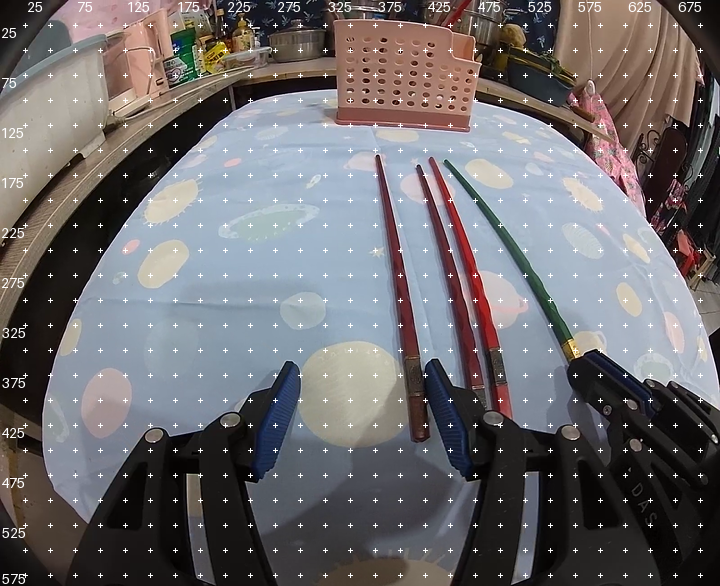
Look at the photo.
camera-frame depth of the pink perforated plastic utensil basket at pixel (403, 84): 0.267 m
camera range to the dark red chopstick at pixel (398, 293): 0.152 m
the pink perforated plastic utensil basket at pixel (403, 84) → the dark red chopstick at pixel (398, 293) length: 0.282 m
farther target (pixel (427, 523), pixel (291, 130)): Pixel (291, 130)
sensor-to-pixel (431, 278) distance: 0.160 m
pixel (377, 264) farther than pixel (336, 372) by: 0.039 m
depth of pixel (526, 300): 0.152 m
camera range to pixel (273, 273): 0.161 m
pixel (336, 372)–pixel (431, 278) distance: 0.078 m
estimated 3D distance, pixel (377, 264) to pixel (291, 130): 0.252 m
